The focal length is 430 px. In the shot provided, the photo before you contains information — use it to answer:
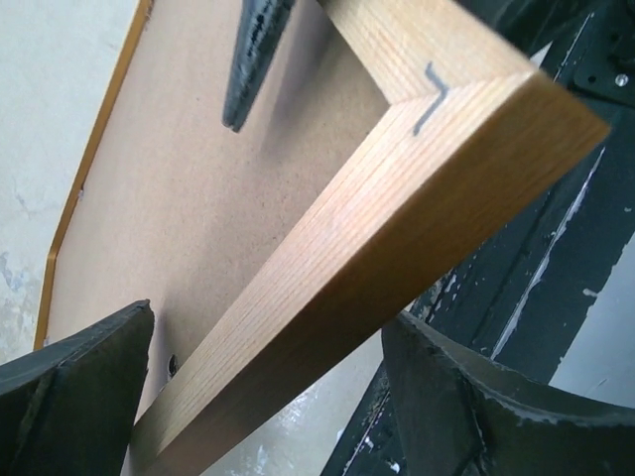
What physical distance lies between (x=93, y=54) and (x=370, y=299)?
0.564 meters

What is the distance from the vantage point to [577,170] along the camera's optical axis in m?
0.388

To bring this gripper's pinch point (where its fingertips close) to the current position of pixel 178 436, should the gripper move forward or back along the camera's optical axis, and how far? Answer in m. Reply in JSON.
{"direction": "back", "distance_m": 0.047}

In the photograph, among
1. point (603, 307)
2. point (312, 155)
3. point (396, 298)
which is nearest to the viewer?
point (396, 298)

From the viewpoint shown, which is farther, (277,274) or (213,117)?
(213,117)

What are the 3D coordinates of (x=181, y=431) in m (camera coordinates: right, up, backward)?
(-0.032, -0.046, -0.098)

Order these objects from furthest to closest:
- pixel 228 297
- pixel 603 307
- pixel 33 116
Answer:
pixel 33 116 > pixel 603 307 > pixel 228 297

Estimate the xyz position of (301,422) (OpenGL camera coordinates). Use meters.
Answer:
(-0.017, -0.181, -0.414)

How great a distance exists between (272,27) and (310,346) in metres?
0.060

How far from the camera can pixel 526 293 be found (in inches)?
15.24

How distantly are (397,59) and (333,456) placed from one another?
41.8 centimetres

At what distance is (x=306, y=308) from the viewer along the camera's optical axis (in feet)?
0.226

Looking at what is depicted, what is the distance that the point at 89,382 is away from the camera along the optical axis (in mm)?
94

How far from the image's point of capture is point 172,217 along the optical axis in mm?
170

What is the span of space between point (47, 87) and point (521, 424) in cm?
61.9

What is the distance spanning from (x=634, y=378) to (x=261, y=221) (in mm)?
396

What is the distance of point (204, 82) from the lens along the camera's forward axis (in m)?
0.175

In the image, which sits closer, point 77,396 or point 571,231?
point 77,396

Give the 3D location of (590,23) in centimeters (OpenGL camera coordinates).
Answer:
(24.3, 19.2, -39.4)

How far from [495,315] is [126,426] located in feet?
1.141

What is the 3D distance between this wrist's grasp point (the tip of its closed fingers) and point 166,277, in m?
0.044

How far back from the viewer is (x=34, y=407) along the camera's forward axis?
0.239ft

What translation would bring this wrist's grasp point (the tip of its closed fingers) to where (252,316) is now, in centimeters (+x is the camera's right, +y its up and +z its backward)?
(0.5, 1.0, 6.6)

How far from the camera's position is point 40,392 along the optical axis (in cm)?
7.5

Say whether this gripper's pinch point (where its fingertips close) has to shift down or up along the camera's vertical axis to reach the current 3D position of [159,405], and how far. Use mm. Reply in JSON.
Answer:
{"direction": "down", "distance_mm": 19}

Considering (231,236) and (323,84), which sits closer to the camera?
(323,84)

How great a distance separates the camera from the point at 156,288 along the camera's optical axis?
165 mm
